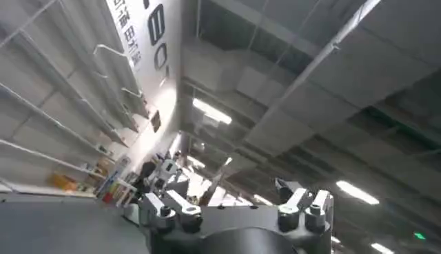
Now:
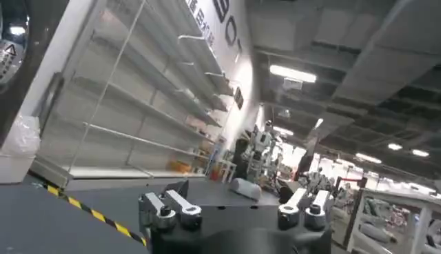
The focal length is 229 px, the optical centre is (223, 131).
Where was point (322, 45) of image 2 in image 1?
[240, 94]
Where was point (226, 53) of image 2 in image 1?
[151, 75]
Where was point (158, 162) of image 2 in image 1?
[35, 175]
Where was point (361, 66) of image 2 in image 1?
[266, 121]
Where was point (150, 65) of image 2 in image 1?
[50, 65]
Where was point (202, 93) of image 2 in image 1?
[112, 108]
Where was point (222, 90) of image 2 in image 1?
[137, 109]
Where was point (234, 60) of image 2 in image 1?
[159, 84]
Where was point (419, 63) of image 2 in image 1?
[305, 131]
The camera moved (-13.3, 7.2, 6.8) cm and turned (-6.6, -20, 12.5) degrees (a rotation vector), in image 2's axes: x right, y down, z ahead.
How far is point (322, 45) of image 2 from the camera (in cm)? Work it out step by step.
Match in image 1: (240, 94)
Lens distortion: small
Corrected for the turn = (240, 94) rotated by (6.6, 20, -12.5) degrees = (314, 49)
Disparity in x = 314 - 322 = -8 px, too small to triangulate
Depth: about 474.1 cm
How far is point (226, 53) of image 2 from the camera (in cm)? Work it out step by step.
Match in image 1: (151, 75)
Lens distortion: small
Corrected for the turn = (151, 75) rotated by (6.6, 20, -12.5) degrees = (219, 58)
Disparity in x = 219 - 226 = -7 px, too small to triangulate
Depth: about 392.6 cm
